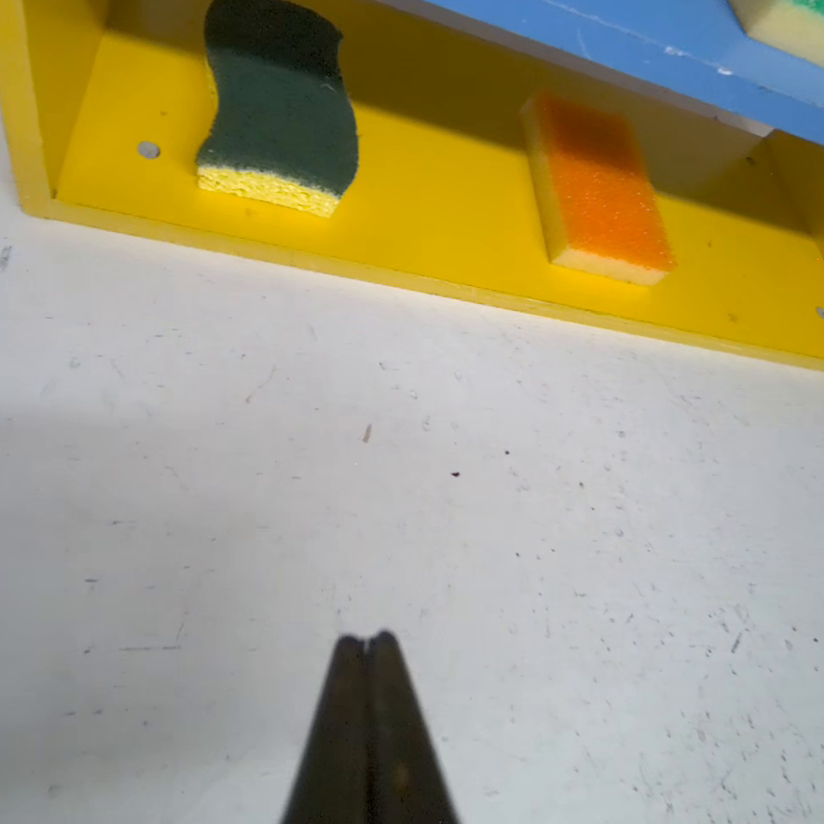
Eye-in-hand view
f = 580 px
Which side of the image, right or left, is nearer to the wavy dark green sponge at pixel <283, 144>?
Left.

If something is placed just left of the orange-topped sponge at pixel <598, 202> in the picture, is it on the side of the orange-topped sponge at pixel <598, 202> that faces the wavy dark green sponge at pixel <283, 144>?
Yes.

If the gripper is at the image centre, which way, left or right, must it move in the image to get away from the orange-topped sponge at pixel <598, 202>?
Left.

